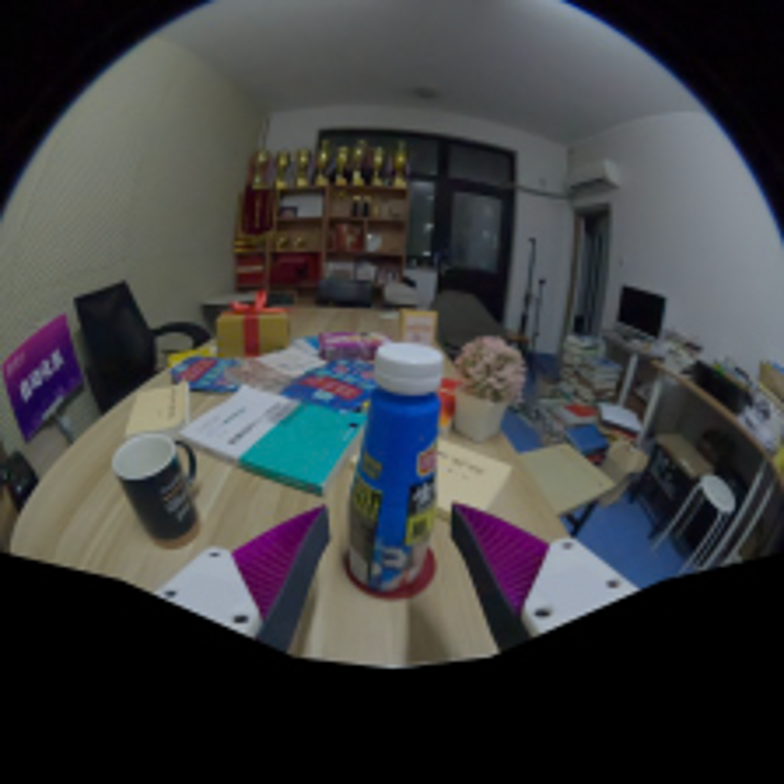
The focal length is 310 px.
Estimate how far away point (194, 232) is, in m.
1.93
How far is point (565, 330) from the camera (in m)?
3.49
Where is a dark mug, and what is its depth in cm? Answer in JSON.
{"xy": [155, 484], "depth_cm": 20.0}
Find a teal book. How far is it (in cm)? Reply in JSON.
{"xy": [306, 446], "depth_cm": 41.1}
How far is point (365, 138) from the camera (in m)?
2.54
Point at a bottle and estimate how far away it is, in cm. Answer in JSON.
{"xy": [397, 463], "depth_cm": 17.3}
